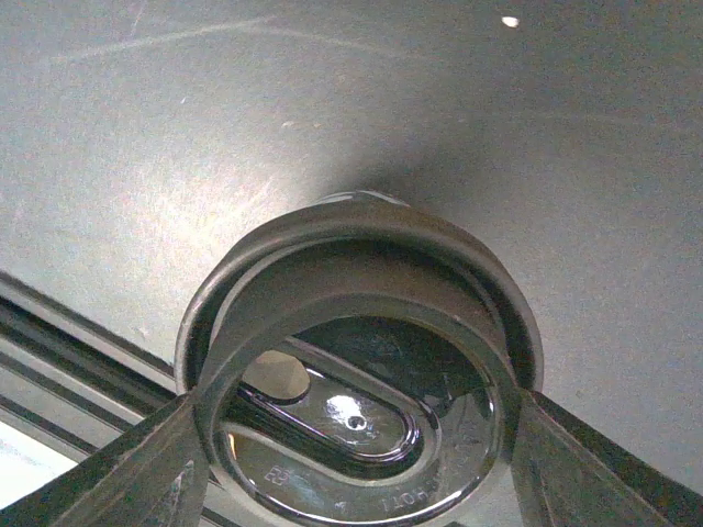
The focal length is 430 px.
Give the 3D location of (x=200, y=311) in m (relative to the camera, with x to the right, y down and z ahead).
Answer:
(-0.033, 0.010, 0.097)

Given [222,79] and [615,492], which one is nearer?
[615,492]

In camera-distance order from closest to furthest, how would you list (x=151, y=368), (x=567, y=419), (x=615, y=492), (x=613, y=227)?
(x=615, y=492), (x=567, y=419), (x=613, y=227), (x=151, y=368)

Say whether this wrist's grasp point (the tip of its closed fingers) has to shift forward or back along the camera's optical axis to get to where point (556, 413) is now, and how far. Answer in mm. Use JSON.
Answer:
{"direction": "back", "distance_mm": 19}

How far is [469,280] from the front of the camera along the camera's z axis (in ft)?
0.306

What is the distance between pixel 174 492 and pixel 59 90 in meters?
0.210

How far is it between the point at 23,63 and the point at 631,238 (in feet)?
0.948

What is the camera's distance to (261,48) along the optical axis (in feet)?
0.603

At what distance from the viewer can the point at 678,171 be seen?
0.583 ft

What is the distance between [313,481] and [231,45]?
174mm

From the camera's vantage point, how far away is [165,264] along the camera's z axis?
0.724 ft

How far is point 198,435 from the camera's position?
0.072 metres

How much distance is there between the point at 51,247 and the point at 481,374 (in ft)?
0.767

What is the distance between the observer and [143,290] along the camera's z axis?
227 mm

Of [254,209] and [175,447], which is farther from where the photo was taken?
[254,209]

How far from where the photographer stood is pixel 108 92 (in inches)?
7.79

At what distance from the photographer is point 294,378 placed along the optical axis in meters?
0.092

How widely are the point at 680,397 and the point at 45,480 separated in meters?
0.370

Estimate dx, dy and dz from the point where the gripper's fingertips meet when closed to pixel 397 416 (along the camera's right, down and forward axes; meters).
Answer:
(0.008, 0.000, -0.002)

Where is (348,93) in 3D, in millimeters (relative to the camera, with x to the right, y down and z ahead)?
(1, -74, 185)

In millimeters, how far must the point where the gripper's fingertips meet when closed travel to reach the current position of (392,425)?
8

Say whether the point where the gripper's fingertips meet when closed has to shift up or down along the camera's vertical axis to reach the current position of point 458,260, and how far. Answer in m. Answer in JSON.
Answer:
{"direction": "up", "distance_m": 0.034}

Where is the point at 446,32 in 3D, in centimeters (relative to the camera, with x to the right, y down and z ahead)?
(4.0, -9.5, 17.3)

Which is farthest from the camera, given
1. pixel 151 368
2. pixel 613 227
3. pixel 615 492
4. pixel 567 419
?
pixel 151 368

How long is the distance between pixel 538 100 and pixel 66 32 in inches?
8.27

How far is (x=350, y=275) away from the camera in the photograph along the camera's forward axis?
8.1 centimetres

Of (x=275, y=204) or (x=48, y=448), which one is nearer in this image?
(x=275, y=204)
